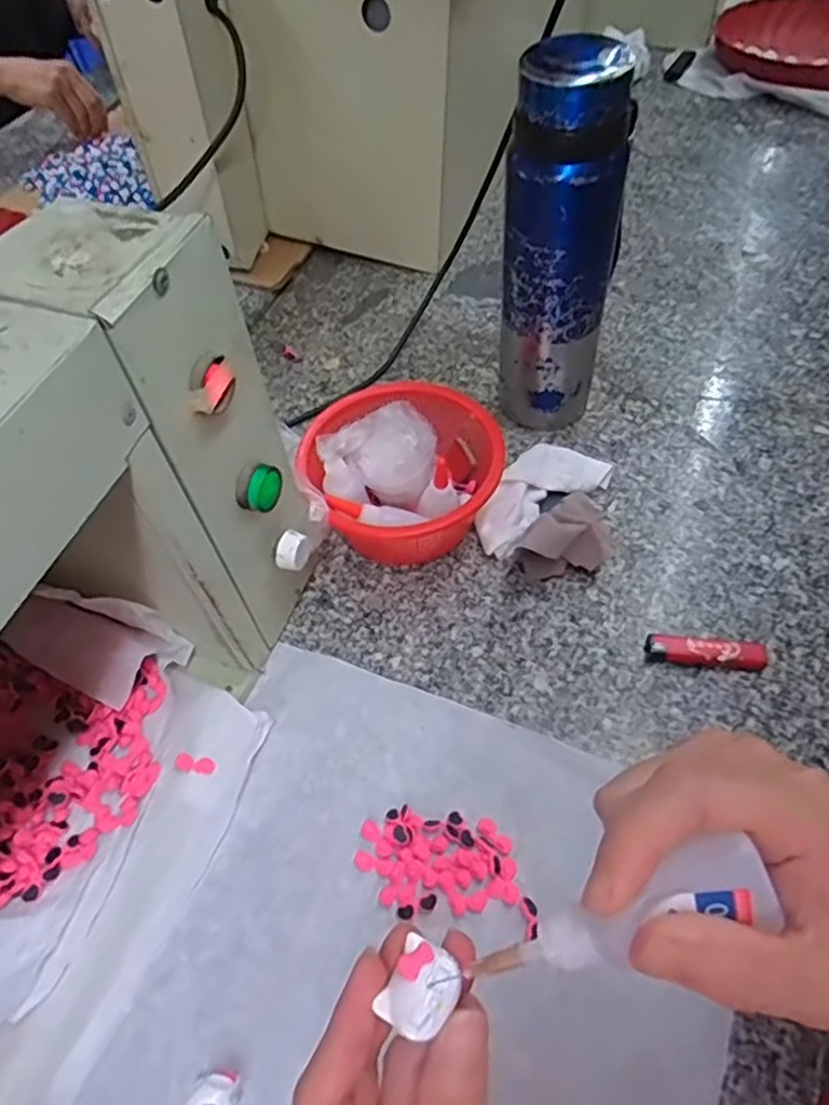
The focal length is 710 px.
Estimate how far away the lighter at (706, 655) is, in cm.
48.1
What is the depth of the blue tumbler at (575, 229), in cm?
52.6
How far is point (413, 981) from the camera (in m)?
0.213
